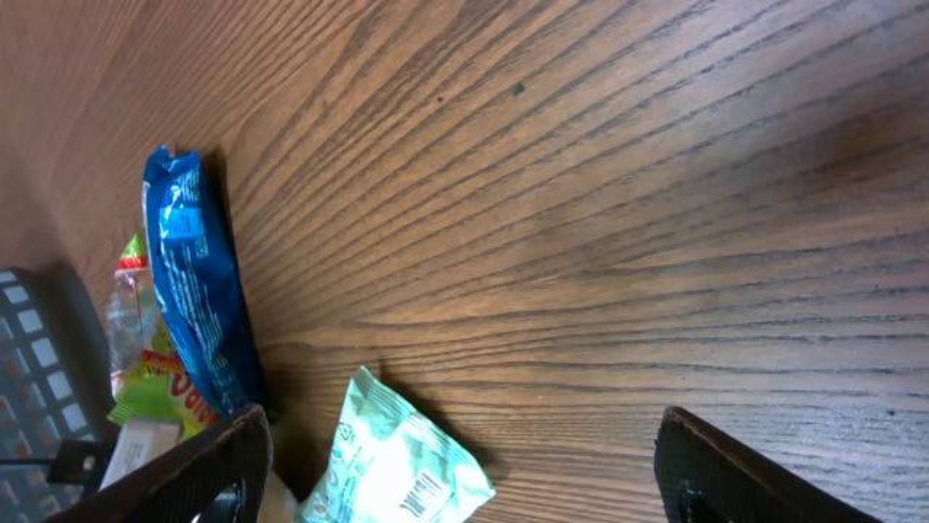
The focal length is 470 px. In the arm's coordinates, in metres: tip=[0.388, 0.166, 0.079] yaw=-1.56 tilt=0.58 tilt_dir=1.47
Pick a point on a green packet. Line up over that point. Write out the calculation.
Green packet: pixel (404, 477)
Spot straight below the gripper: (600, 283)
Offset right in the picture ≈ -0.070 m
Offset up in the picture ≈ -0.105 m
Picture right, in the arm's axes = (cos(yaw), sin(yaw)) = (cos(-1.56), sin(-1.56)) = (0.011, -1.000)
Picture up, in the arm's axes = (-sin(yaw), cos(yaw)) = (1.000, 0.011)
Move = offset right · picture right + offset up · picture up = -0.070 · (0.011, -1.000) + (-0.105) · (1.000, 0.011) = (-0.106, 0.069) m
New position = tip + move = (0.388, 0.166) + (-0.106, 0.069) = (0.282, 0.235) m
Length of the move = √((-0.106)² + 0.069²) = 0.126 m
Lined up to begin with (within 0.02 m)? 0.126 ≥ 0.02, so no
